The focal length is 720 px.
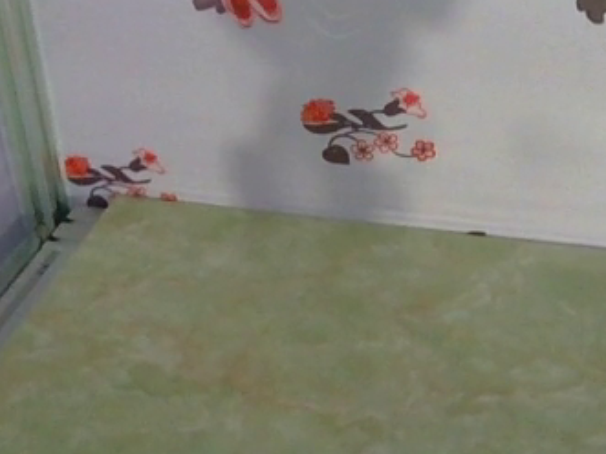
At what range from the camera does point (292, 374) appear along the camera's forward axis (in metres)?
0.505

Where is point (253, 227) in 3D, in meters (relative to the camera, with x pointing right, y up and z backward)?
(-0.044, 0.000, -0.645)

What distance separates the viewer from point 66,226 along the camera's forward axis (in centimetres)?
67.2

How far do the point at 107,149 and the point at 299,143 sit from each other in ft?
0.603

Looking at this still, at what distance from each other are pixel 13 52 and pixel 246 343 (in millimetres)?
319

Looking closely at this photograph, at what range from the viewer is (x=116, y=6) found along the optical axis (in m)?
0.584

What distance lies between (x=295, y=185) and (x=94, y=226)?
184mm

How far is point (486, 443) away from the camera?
0.457 meters

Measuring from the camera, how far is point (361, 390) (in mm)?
493

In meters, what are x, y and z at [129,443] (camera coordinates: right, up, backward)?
(-0.109, -0.135, -0.458)

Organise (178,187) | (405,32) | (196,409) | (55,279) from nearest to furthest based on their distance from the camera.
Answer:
(196,409)
(405,32)
(55,279)
(178,187)

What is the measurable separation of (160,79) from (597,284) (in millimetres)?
402

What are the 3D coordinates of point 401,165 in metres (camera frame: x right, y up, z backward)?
(0.085, 0.053, -0.616)

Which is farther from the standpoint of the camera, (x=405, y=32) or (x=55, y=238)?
(x=55, y=238)

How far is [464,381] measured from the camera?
19.65 inches

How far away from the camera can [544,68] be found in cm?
54.6

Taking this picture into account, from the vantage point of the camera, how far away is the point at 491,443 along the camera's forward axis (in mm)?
457

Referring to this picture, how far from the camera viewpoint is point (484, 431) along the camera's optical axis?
467 millimetres

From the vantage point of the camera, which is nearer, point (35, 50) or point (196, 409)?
point (196, 409)

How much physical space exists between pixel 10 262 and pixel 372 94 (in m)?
0.358

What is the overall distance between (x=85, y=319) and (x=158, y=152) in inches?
7.01

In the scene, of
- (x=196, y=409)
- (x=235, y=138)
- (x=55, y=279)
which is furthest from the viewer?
(x=235, y=138)

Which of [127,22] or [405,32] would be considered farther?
[127,22]
